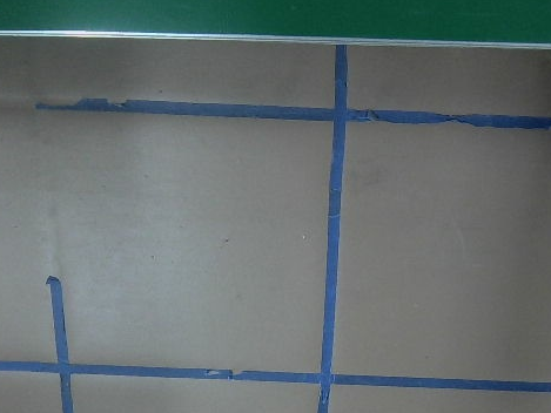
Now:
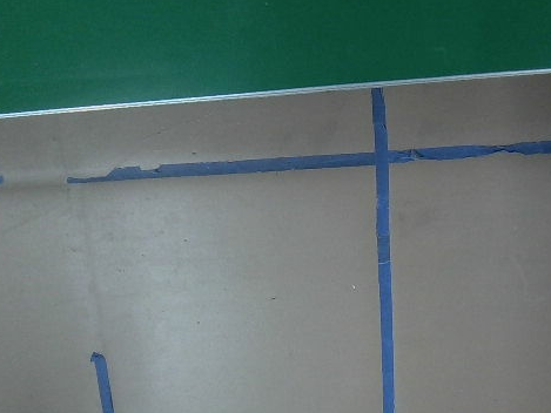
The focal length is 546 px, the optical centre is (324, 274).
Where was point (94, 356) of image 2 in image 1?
[50, 279]
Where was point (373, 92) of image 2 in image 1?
[337, 49]
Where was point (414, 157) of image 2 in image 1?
[370, 118]
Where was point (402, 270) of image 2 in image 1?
[350, 225]
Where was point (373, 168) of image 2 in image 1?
[331, 124]
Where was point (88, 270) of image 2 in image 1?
[50, 195]
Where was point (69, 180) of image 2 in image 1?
[38, 105]
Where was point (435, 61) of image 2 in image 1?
[391, 23]
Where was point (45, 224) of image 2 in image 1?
[11, 146]
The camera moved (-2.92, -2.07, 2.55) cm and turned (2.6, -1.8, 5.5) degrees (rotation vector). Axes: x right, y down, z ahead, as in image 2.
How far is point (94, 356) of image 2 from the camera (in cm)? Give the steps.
Same point in image 1: (50, 279)
Lens distortion: small
With the camera's turn undone = (50, 279) rotated by (-2.6, 1.8, -5.5) degrees = (73, 329)
Parallax in y = 329 - 356 = -27 px
Pixels from centre = 329 - 274 = 55 px
Depth = (focal length * move down - pixels from centre * move ahead) / parallax = (546 * (-2.07) - 55 * 2.55) / (-27) = (-1130.22 - 140.25) / (-27) = -1270.47 / (-27) = 47.1 cm
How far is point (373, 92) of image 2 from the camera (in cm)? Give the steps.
Same point in image 1: (337, 49)
Lens distortion: small
With the camera's turn undone = (337, 49) rotated by (-2.6, 1.8, -5.5) degrees = (334, 76)
Parallax in x = 334 - 373 = -39 px
Pixels from centre = 334 - 324 = 10 px
Depth = (focal length * move right - pixels from centre * move ahead) / parallax = (546 * (-2.92) - 10 * 2.55) / (-39) = (-1594.32 - 25.5) / (-39) = -1619.82 / (-39) = 41.5 cm
